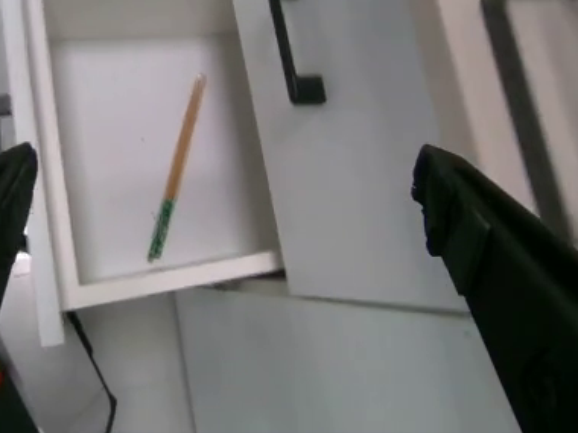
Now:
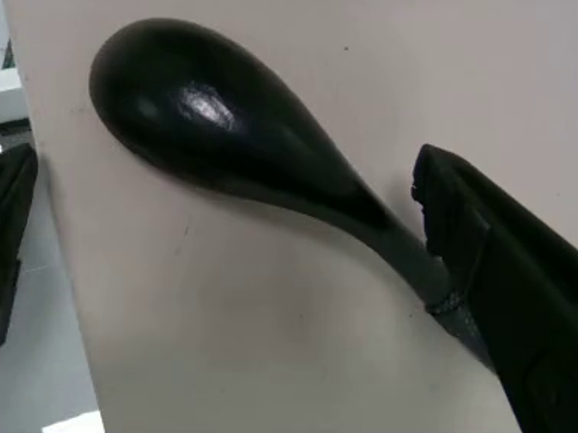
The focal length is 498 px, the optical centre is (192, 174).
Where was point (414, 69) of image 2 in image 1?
out of view
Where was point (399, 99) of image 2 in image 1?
out of view
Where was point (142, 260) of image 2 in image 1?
out of view
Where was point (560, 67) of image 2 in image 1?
out of view
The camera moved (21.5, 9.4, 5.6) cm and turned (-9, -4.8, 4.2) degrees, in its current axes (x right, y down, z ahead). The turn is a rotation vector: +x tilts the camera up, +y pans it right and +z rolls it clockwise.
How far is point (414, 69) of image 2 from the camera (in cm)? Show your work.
In image 1: out of view, so can't triangulate
Estimated depth ≈ 14.8 cm
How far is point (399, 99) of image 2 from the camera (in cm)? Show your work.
In image 1: out of view, so can't triangulate
Estimated depth ≈ 14.7 cm
